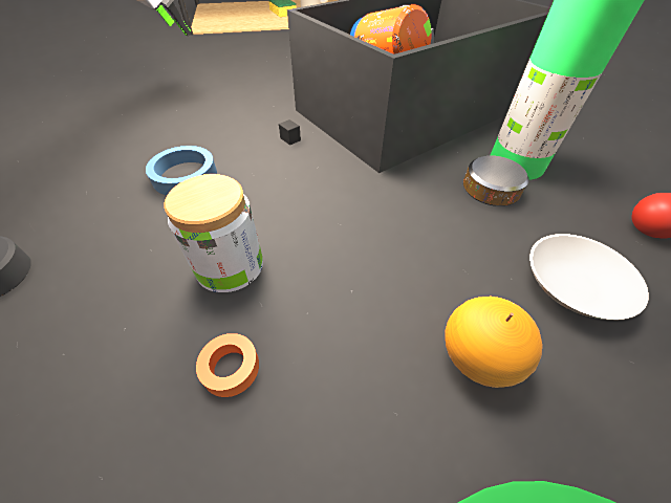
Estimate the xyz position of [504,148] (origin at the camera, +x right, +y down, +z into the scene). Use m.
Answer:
(0.264, -0.161, 0.514)

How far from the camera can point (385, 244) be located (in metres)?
0.433

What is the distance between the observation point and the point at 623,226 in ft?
1.503

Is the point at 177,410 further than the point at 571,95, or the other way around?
the point at 571,95

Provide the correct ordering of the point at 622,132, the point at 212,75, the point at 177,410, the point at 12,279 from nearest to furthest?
the point at 177,410 → the point at 12,279 → the point at 622,132 → the point at 212,75

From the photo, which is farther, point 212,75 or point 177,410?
point 212,75

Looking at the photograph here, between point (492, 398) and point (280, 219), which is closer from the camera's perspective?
point (492, 398)

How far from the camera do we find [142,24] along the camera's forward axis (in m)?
1.033

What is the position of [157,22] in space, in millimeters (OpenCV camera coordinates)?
(-564, -727, 1048)

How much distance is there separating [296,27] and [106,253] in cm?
45.3

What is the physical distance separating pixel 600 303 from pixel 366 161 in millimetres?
368

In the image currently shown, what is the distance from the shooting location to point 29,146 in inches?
22.83

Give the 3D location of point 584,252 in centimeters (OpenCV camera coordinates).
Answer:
(30.6, 0.1, 40.5)

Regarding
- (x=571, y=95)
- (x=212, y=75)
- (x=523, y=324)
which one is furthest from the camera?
(x=212, y=75)

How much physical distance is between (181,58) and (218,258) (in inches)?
30.66

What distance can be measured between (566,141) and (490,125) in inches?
5.32

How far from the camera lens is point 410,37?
1.596 ft

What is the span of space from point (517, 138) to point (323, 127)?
12.73 inches

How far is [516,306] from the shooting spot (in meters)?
0.293

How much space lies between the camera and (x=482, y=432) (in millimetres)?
289

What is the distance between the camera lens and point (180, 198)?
318 millimetres

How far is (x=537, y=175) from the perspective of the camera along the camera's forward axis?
524 millimetres

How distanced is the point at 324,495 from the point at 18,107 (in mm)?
902
